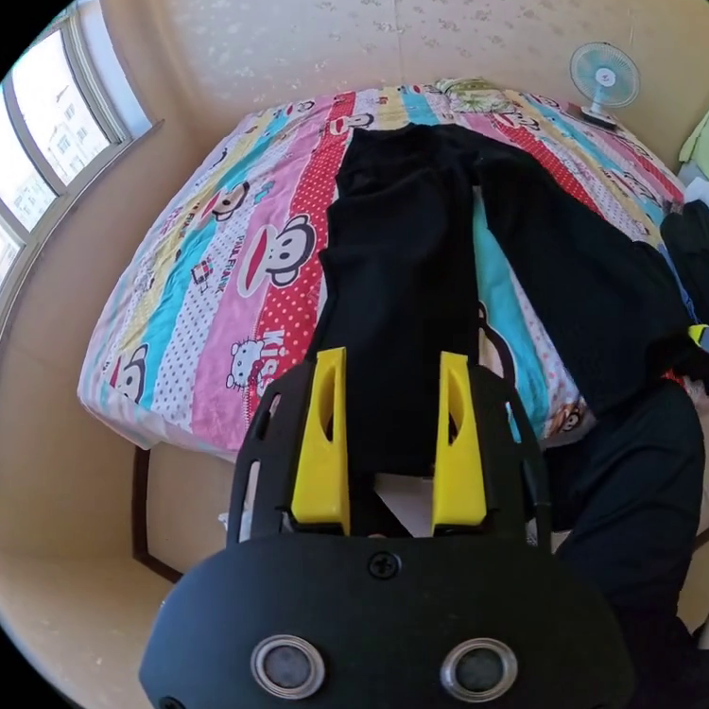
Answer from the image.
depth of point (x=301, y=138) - 89.2 centimeters
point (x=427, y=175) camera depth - 52.4 centimeters
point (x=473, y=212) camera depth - 50.7 centimeters
